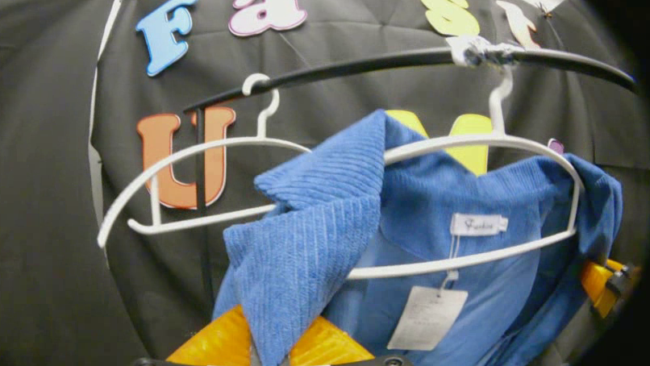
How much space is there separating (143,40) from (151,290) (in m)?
0.903

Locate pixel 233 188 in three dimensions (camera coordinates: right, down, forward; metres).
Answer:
(-0.216, 0.014, 0.583)

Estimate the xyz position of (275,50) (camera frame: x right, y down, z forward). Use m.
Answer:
(-0.103, -0.366, 0.542)

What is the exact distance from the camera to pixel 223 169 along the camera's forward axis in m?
0.572

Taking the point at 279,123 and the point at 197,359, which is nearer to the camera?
the point at 197,359

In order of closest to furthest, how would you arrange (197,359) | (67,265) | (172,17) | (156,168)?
(197,359), (156,168), (67,265), (172,17)

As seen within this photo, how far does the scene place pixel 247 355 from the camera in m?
0.071

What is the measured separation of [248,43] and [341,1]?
29.3 centimetres

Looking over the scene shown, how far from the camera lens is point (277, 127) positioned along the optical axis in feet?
1.872

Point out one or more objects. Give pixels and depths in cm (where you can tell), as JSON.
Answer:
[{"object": "paper tag", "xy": [426, 318]}, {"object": "blue corduroy jacket", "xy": [313, 255]}, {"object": "white hanger", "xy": [497, 139]}, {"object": "dark rail", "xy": [368, 64], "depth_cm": 19.2}]

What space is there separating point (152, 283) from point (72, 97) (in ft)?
2.282

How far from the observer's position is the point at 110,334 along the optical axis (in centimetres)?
46.2

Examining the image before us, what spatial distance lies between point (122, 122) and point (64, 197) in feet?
0.951

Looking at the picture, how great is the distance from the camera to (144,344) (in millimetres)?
665

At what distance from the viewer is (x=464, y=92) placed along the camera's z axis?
571mm

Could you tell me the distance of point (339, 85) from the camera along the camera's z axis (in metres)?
0.566

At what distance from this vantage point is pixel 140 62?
51.7 centimetres

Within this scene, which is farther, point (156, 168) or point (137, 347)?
point (137, 347)
